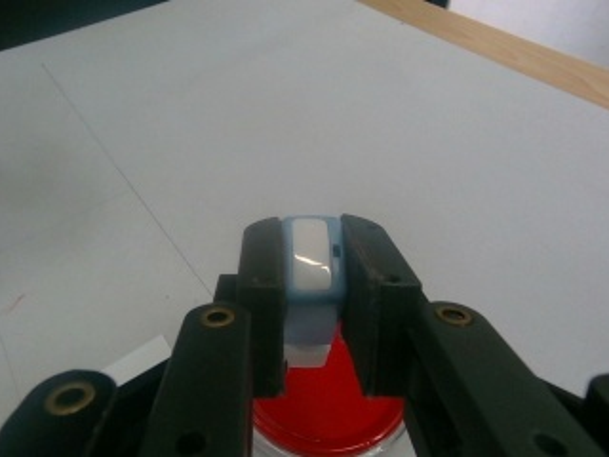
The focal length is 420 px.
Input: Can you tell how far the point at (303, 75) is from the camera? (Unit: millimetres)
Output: Approximately 333 mm
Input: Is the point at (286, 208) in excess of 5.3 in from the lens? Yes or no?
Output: Yes
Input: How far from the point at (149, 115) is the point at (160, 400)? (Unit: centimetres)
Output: Approximately 28.4 cm
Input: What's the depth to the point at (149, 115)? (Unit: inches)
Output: Approximately 11.7 in
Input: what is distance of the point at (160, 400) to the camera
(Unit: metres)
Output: Approximately 0.052 m
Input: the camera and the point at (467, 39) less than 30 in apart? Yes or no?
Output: Yes
